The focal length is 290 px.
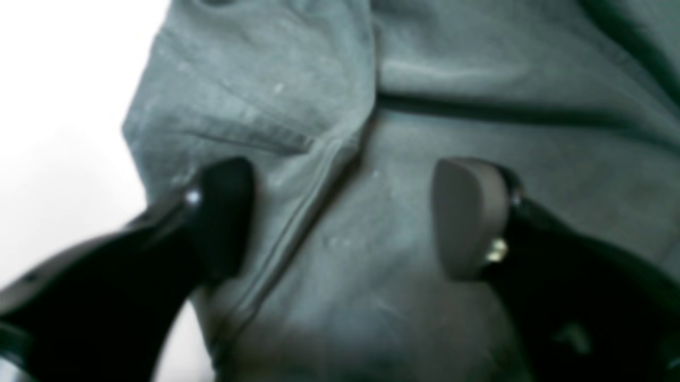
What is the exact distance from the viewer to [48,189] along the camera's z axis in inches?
4.57

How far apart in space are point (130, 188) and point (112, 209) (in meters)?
0.012

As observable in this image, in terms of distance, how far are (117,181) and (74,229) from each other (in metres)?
0.026

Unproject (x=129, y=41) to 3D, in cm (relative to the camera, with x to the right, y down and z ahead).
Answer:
(-9.2, -6.5, 12.1)

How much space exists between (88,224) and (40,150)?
36mm

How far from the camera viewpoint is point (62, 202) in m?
0.116

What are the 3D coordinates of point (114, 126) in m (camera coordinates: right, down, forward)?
(-0.097, -0.028, 0.119)

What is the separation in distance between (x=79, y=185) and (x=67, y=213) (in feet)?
0.040

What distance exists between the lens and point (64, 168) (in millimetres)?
117

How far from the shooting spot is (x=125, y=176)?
119 millimetres

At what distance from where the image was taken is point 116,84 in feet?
0.393

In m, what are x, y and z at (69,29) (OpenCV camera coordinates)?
(-0.116, -0.069, 0.118)

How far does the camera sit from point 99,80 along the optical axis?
0.391ft

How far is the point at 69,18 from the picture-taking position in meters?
0.118

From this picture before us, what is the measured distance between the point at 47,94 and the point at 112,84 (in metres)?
0.026

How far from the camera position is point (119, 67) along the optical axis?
0.120 meters

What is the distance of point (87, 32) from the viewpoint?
11.9 centimetres

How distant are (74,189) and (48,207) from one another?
1.2 cm
